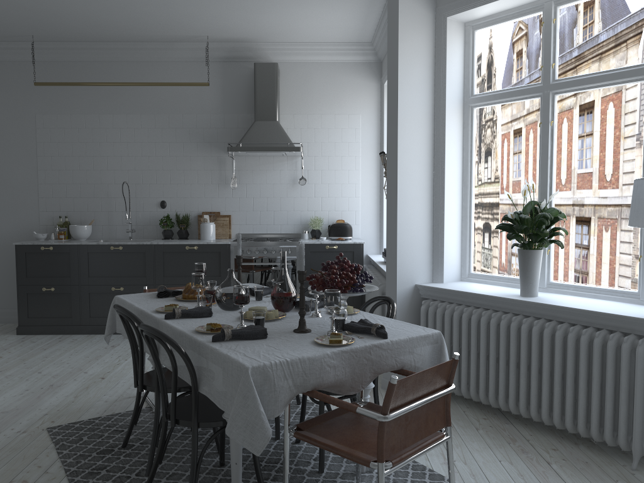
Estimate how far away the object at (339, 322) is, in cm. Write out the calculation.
Endpoints: (341, 309), (337, 331)
Actual size ≈ 11.0 cm
Apparent size = sqrt((341 - 337)^2 + (331 - 309)^2) = 22 px
Focal length ≈ 560 px
Depth = focal length * actual size / apparent size = 560 * 11.0 / 22 = 280.0 cm
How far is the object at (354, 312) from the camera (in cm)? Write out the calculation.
Endpoints: (329, 313), (360, 310)
Actual size ≈ 17.4 cm
Apparent size = sqrt((360 - 329)^2 + (313 - 310)^2) = 31 px
Depth = focal length * actual size / apparent size = 560 * 17.4 / 31 = 314.3 cm
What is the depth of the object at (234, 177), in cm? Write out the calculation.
Endpoints: (234, 158), (234, 188)
Actual size ≈ 36.1 cm
Apparent size = 188 - 158 = 30 px
Depth = focal length * actual size / apparent size = 560 * 36.1 / 30 = 673.9 cm
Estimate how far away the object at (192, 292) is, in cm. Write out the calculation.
Endpoints: (182, 292), (203, 292)
Actual size ≈ 13.6 cm
Apparent size = 203 - 182 = 21 px
Depth = focal length * actual size / apparent size = 560 * 13.6 / 21 = 362.7 cm
